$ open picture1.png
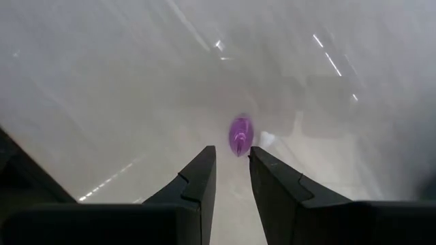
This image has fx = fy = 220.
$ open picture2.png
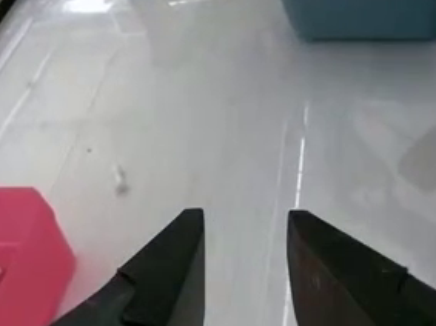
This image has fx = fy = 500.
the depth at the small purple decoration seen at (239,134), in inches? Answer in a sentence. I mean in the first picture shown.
I'd estimate 5.3 in.
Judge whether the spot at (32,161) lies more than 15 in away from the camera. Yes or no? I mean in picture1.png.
no
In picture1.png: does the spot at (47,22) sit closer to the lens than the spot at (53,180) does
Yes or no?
yes
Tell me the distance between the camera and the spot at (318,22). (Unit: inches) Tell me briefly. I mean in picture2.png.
Close to 16.8 in.
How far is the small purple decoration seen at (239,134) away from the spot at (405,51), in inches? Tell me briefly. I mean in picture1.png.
~3.8 in
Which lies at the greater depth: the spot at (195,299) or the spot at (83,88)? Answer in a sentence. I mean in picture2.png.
The spot at (83,88) is further away.
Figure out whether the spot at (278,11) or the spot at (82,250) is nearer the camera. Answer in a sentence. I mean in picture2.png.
I'd say the spot at (82,250).
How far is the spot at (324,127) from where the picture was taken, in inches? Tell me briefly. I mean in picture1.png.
Estimated at 5.1 in.
